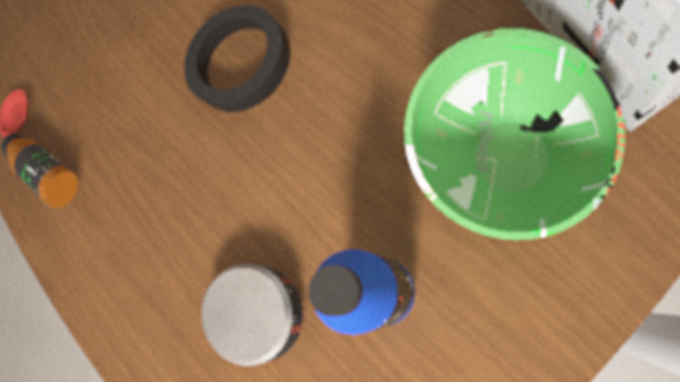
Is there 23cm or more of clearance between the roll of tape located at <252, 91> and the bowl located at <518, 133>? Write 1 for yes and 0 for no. 0
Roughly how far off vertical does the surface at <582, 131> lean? 32°
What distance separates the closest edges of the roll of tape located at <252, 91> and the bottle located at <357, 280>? 18cm
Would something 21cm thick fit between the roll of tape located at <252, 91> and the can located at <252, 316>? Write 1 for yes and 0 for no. 0
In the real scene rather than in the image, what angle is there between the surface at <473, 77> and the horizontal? 62°
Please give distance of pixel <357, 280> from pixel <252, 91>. 24cm
